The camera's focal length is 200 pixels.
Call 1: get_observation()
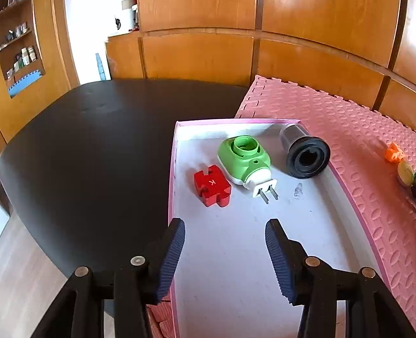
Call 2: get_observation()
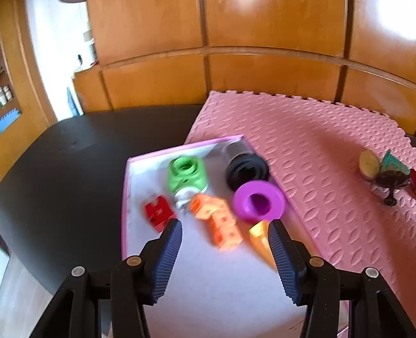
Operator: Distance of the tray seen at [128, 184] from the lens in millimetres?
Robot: 262 mm
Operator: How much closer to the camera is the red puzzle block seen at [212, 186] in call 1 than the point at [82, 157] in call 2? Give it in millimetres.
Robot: 235 mm
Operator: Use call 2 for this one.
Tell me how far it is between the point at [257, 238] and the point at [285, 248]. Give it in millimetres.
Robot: 114 mm
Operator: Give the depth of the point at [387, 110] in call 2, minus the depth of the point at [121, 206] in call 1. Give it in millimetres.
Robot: 172 mm
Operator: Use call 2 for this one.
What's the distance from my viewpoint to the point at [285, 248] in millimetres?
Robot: 84 mm
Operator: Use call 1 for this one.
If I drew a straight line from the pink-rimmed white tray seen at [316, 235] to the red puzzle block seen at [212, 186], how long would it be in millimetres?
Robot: 124 mm
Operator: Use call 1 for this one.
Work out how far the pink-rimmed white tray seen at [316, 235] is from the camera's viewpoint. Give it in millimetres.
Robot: 178 mm
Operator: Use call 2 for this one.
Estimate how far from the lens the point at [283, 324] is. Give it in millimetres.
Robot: 137 mm
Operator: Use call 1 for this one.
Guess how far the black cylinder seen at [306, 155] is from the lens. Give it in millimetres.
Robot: 216 mm
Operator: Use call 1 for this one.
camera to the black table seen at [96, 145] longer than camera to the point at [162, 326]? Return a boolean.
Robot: true
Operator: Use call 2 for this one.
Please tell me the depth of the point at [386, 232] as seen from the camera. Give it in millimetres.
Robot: 185 mm
